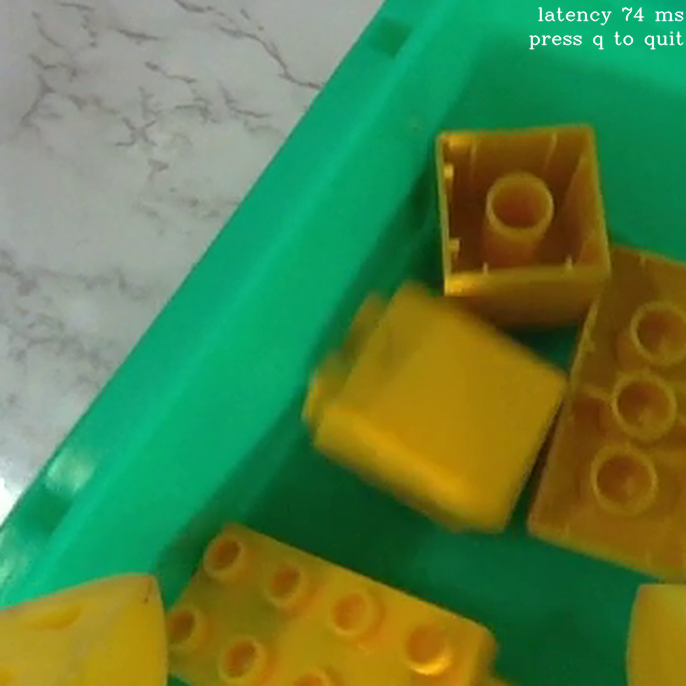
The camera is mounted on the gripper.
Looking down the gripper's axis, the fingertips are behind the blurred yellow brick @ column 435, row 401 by 0.069 meters.
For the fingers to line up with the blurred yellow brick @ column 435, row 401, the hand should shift 0.007 meters to the right.
